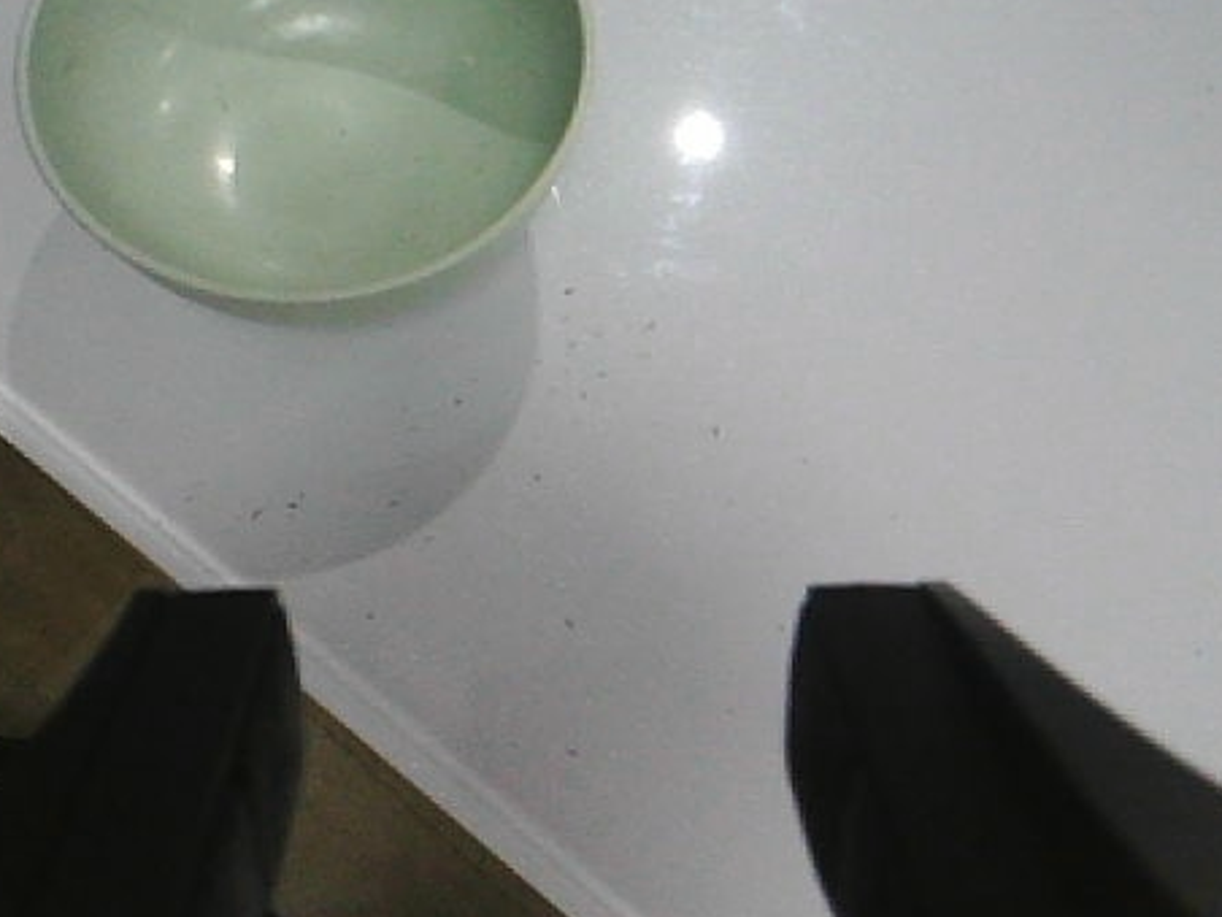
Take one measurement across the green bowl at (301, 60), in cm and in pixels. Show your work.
True span: about 12.8 cm
Opposite edges: (20, 66), (582, 66)
Apparent span = 582 - 20 = 562 px
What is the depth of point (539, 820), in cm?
30.4
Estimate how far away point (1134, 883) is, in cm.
7.4
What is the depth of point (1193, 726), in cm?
31.7
